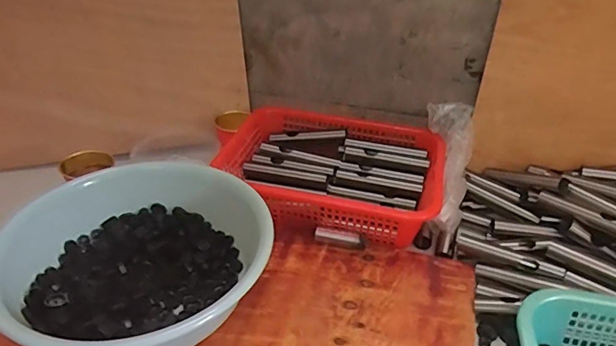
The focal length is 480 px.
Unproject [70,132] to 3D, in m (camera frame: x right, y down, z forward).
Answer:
(-0.419, -0.071, 0.876)

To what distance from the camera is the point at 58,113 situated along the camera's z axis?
82.6cm

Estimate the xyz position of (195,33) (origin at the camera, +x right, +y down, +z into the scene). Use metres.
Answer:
(-0.198, -0.248, 0.864)

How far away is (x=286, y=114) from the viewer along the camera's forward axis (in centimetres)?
86.2

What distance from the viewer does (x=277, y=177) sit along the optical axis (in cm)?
77.0

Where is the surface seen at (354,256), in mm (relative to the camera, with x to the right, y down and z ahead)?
(66, 118, 678)

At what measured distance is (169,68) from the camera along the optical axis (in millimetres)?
879

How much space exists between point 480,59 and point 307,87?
0.288 m

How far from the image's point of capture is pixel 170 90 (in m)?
0.910

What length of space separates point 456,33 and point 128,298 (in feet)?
1.919

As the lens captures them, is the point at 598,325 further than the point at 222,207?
No

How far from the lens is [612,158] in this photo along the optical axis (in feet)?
2.412

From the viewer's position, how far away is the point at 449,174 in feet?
2.327

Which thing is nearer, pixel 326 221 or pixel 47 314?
pixel 47 314

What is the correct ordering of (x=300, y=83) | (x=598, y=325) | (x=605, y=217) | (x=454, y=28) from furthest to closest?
(x=300, y=83), (x=454, y=28), (x=605, y=217), (x=598, y=325)

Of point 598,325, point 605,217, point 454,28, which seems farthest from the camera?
point 454,28

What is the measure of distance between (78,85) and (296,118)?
13.99 inches

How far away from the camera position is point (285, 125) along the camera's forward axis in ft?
2.848

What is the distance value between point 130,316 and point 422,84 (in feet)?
1.788

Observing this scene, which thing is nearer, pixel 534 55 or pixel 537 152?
pixel 534 55

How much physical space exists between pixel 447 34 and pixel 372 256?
354mm

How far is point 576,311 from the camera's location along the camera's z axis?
512mm

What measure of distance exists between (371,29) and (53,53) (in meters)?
0.460
